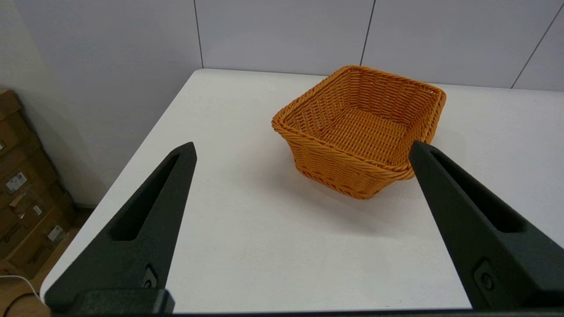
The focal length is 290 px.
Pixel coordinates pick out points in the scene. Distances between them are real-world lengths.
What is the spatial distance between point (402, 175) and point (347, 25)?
450 mm

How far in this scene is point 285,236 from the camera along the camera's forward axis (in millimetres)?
343

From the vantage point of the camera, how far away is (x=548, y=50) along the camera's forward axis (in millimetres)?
685

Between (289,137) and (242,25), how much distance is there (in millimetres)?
397

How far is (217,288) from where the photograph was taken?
28.9cm

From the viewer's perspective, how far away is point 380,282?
1.013 feet

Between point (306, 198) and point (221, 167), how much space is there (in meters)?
0.137

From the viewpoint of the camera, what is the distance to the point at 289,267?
313 mm

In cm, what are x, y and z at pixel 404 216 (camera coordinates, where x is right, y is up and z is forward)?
(16.0, -7.4, 38.4)

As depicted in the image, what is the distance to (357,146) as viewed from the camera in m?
0.496

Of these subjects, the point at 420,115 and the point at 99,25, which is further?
the point at 99,25

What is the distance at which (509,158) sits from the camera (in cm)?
51.2

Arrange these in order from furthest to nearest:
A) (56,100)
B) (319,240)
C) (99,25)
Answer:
(56,100) > (99,25) > (319,240)

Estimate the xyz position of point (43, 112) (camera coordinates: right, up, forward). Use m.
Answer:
(-0.711, 0.145, 0.824)

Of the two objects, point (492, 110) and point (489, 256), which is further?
point (492, 110)

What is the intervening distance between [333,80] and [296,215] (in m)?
0.267

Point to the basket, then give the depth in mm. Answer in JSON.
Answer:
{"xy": [359, 129], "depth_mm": 537}

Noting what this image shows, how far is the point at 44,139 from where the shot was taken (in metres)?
0.891
